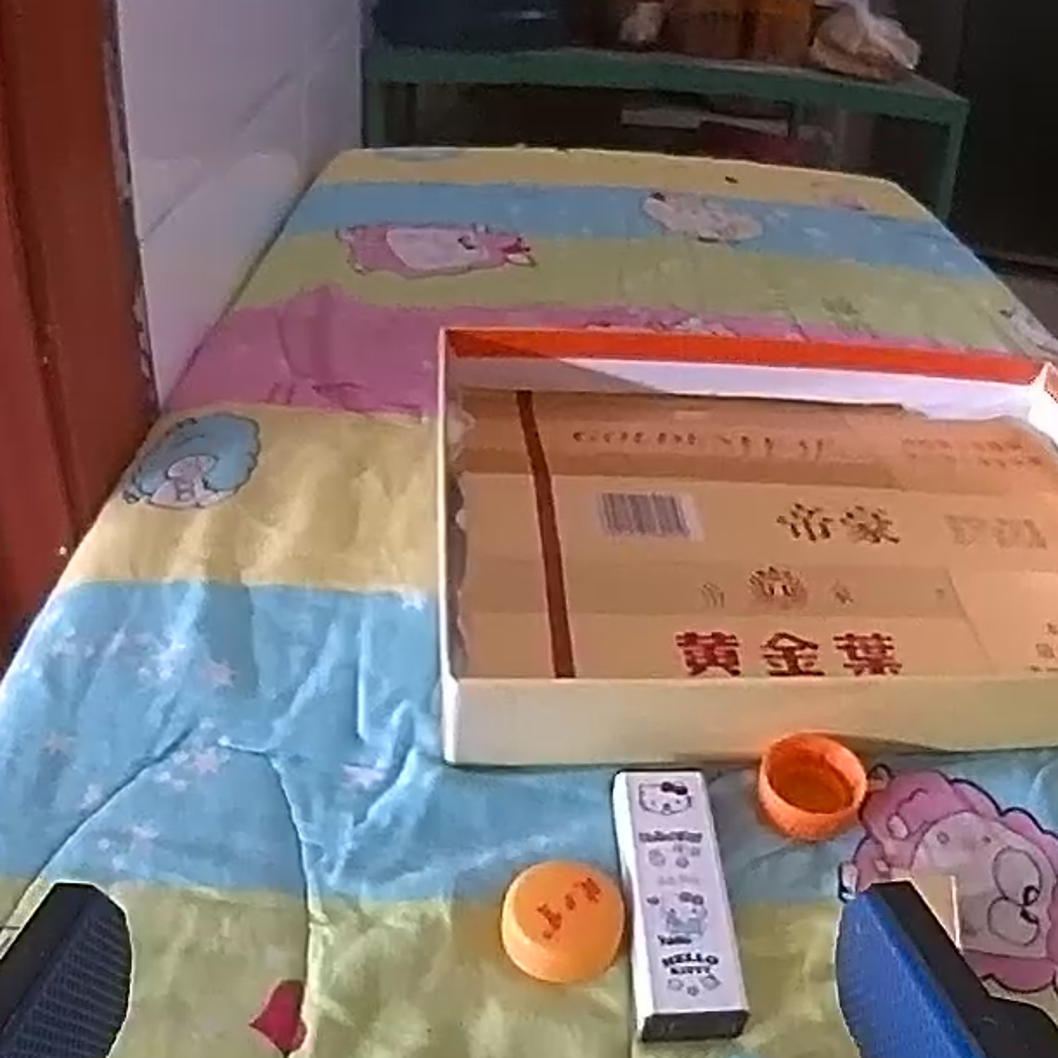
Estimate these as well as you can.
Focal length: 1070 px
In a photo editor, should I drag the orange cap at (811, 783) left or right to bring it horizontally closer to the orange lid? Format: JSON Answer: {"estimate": "left"}
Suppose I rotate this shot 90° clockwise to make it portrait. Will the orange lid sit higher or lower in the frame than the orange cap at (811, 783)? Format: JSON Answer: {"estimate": "higher"}
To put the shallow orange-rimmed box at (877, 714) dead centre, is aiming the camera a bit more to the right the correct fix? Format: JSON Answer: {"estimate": "yes"}
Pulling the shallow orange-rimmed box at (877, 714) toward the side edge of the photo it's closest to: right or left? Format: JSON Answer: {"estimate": "right"}
